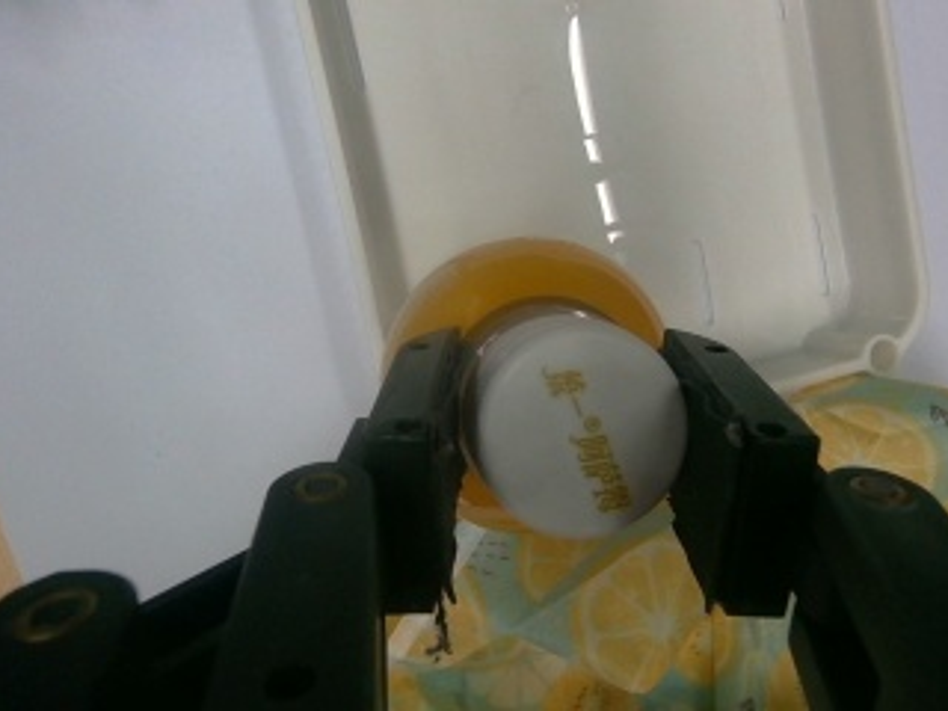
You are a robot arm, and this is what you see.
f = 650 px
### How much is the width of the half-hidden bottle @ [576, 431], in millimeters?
30 millimeters

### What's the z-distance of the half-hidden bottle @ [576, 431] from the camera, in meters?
Its depth is about 0.089 meters.

